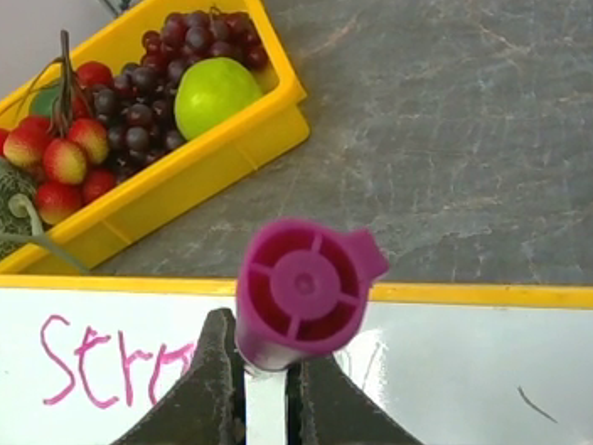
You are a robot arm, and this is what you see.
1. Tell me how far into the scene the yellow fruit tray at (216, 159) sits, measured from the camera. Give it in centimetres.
around 50.3 centimetres
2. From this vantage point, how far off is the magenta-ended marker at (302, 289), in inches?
around 3.1 inches
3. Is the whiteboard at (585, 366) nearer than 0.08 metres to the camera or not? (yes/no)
no
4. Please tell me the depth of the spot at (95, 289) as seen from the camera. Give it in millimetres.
around 262 millimetres
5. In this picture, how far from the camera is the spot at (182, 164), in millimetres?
around 487 millimetres
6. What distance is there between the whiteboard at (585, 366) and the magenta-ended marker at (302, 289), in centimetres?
around 13.0 centimetres
